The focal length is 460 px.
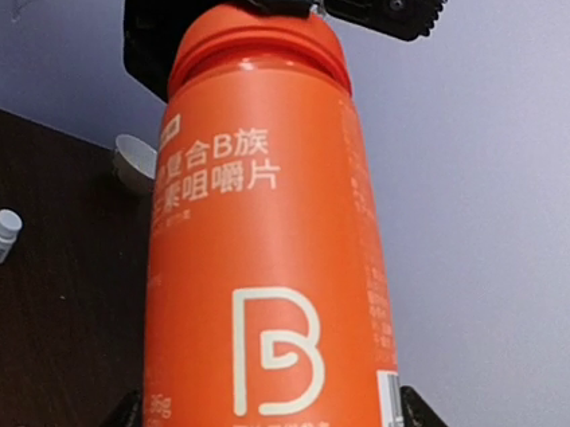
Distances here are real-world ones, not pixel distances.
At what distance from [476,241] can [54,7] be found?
0.777m

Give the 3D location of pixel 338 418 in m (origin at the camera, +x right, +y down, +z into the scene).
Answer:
(0.008, 0.031, 0.065)

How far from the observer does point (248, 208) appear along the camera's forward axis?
7.6 centimetres

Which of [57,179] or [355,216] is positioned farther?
[57,179]

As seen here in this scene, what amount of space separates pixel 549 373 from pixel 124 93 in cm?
88.3

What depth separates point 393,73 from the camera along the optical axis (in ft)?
2.684

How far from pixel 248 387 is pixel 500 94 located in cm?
76.6

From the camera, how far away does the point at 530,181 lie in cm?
64.8

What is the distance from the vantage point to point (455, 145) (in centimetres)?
72.7

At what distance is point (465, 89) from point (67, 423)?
757 mm

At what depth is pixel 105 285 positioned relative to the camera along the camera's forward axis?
54.7 centimetres

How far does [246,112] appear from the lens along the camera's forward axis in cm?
8.4

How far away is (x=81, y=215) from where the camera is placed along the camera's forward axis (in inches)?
23.93

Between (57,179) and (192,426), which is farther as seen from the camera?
(57,179)

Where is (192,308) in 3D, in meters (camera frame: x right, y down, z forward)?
(-0.015, 0.016, 0.073)

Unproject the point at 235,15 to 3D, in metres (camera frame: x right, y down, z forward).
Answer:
(-0.012, -0.047, 0.101)

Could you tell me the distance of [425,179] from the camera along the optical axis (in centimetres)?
74.6

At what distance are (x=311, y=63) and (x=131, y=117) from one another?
0.848 metres

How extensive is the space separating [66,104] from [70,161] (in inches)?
5.95

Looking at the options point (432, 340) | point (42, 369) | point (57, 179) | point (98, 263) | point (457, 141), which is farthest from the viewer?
point (457, 141)

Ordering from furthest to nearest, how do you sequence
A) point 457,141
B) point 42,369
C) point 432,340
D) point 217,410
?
1. point 457,141
2. point 432,340
3. point 42,369
4. point 217,410

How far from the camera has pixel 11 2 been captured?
1.864ft

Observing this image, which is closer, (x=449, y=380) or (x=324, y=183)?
(x=324, y=183)
